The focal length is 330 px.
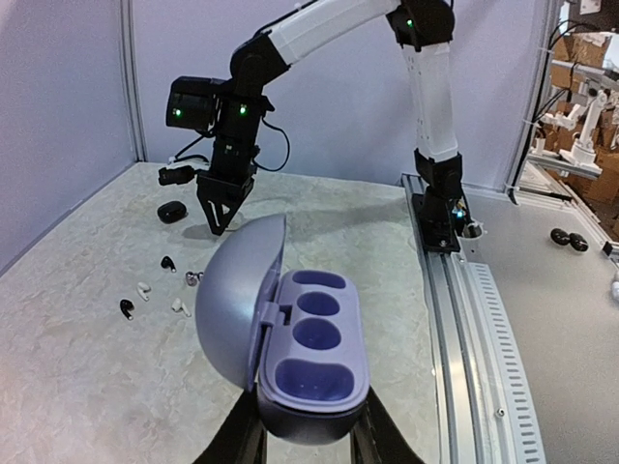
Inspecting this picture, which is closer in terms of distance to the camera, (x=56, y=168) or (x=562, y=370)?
(x=562, y=370)

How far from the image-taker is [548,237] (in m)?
0.591

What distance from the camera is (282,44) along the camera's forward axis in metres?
0.359

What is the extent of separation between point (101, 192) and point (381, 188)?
0.652 meters

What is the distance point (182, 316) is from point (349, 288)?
35.2cm

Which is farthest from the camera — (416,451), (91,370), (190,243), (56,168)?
(56,168)

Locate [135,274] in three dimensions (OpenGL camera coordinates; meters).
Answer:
(-0.262, -0.071, -0.455)

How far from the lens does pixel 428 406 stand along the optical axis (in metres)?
0.303

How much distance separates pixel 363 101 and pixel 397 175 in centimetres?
20.4

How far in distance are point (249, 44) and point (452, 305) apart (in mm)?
441

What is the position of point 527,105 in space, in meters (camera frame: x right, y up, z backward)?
(0.526, 0.290, -0.628)

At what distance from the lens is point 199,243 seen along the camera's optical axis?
1.736 ft

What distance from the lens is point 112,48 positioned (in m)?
0.658

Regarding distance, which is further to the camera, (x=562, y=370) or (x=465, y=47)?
(x=465, y=47)

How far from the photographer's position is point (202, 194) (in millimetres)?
442

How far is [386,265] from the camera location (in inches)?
19.81

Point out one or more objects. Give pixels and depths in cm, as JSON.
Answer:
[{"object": "purple charging case", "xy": [309, 358], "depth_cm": 7.5}]

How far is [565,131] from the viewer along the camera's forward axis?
1.022 m
